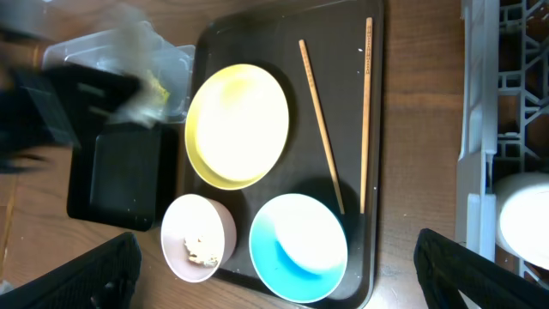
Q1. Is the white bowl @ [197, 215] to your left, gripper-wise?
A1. Yes

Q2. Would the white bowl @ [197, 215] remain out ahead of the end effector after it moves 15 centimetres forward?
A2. Yes

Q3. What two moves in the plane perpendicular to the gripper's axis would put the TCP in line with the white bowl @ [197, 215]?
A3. Left: 11.4 centimetres, then down: 18.8 centimetres

